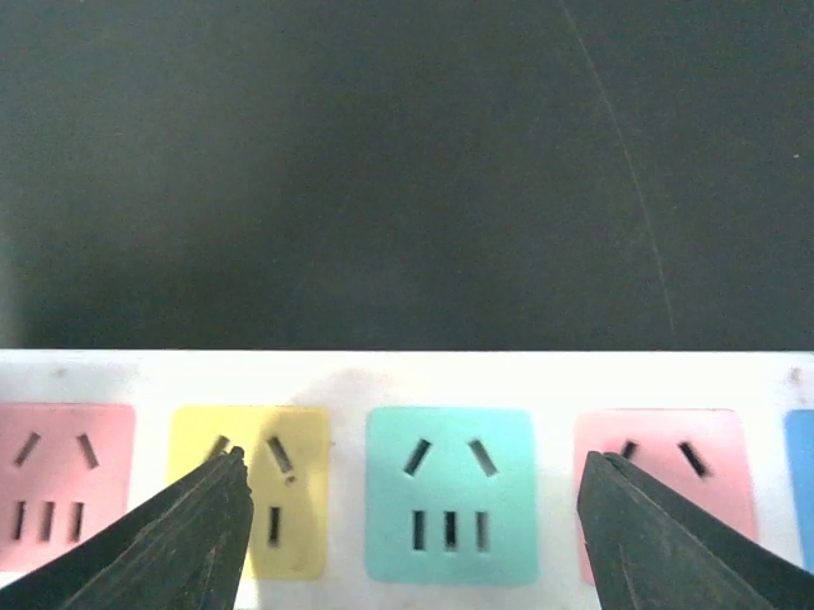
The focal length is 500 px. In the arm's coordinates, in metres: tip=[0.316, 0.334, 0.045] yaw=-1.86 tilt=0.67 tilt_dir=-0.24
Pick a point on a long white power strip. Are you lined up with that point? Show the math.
Long white power strip: pixel (552, 388)
Going straight down, the gripper lands at: (416, 478)
Gap right in the image ≈ 0.028 m
Gap up in the image ≈ 0.018 m
Image right, in the arm's axes = (cos(yaw), sin(yaw)) = (cos(-1.86), sin(-1.86)) = (-0.285, -0.958)
Image up, in the arm's axes = (-sin(yaw), cos(yaw)) = (0.958, -0.285)
Move = gap right × image right + gap up × image up = 0.028 × (-0.285, -0.958) + 0.018 × (0.958, -0.285) = (0.009, -0.032) m
Target = tip + move = (0.316, 0.334) + (0.009, -0.032) = (0.325, 0.302) m
Length of the move = √(0.009² + (-0.032)²) = 0.033 m
Lined up (within 0.02 m)? 0.033 ≥ 0.02, so no
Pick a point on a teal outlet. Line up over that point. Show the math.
Teal outlet: pixel (450, 498)
Going straight down, the gripper lands at: (416, 478)
Gap right in the image ≈ 0.007 m
Gap up in the image ≈ -0.003 m
Image right, in the arm's axes = (cos(yaw), sin(yaw)) = (cos(-1.86), sin(-1.86)) = (-0.285, -0.958)
Image up, in the arm's axes = (-sin(yaw), cos(yaw)) = (0.958, -0.285)
Move = gap right × image right + gap up × image up = 0.007 × (-0.285, -0.958) + (-0.003) × (0.958, -0.285) = (-0.005, -0.006) m
Target = tip + move = (0.316, 0.334) + (-0.005, -0.006) = (0.311, 0.328) m
Length of the move = √((-0.005)² + (-0.006)²) = 0.008 m
Lined up before the move (within 0.02 m)? 0.008 < 0.02, so yes
